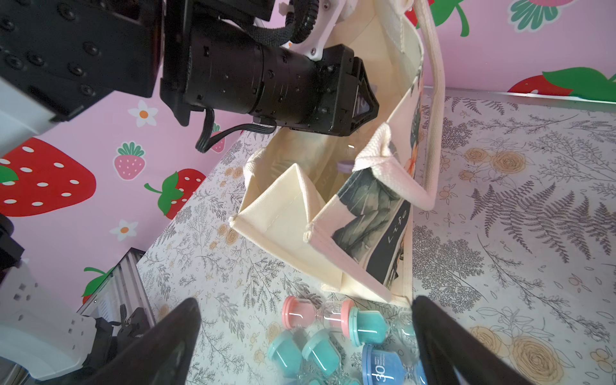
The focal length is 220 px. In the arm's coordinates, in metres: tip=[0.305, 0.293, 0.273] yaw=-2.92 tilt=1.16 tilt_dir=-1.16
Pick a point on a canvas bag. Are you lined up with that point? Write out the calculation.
Canvas bag: at (328, 237)
Spot straight below the gripper: (385, 348)
Error right in the picture: about 0.005 m (measured in the arm's xy plane; from this camera angle, the point appears left of the landing spot)
Error up in the picture: about 0.042 m
Picture right, in the arm's axes = (cos(yaw), sin(yaw)) = (cos(-2.92), sin(-2.92)) = (-0.976, -0.220)
Picture up, in the arm's axes = (-sin(yaw), cos(yaw)) = (0.220, -0.976)
Move = error right * picture right + error up * picture up = 0.005 * (-0.976, -0.220) + 0.042 * (0.220, -0.976) = (0.004, -0.042) m
New position = tip + move = (0.305, 0.293) + (0.004, -0.042) = (0.309, 0.251) m
Length of the move = sqrt(0.004^2 + (-0.042)^2) = 0.042 m
Lined up (within 0.02 m)? 0.042 >= 0.02, so no
